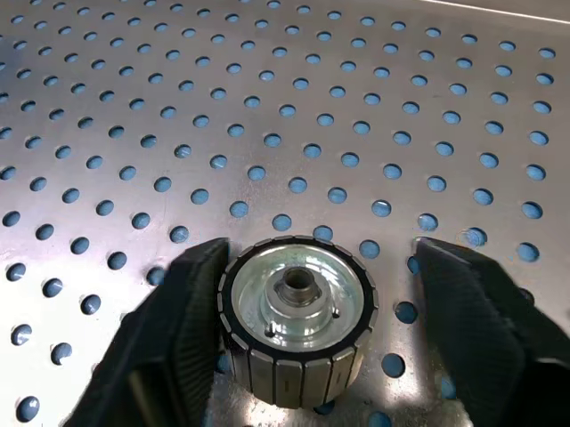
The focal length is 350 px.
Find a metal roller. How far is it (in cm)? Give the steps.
Pixel: (297, 298)
Endpoints: (267, 401), (317, 239)
Apparent span = √((317 - 267)² + (401 - 239)²) = 170 px
True span ≈ 4.2 cm
Depth = focal length · true span / apparent span = 350 · 4.2 / 170 = 8.6 cm
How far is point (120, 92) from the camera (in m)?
0.15
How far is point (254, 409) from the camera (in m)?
0.10
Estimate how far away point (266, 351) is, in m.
0.08
